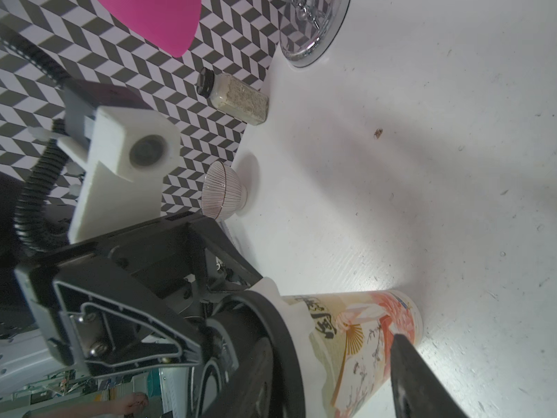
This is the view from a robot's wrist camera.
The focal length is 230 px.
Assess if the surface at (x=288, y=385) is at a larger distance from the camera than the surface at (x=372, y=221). No
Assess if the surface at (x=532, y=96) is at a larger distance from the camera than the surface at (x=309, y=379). Yes
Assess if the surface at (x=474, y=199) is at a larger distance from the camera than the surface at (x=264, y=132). No
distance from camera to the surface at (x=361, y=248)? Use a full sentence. The surface at (x=361, y=248) appears at a camera distance of 264 millimeters.
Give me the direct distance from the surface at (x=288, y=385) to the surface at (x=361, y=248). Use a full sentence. Measured in 3D, the distance from the surface at (x=288, y=385) to the surface at (x=361, y=248) is 198 millimeters.
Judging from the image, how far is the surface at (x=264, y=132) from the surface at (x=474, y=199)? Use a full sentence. From the surface at (x=264, y=132) to the surface at (x=474, y=199) it is 367 millimeters.
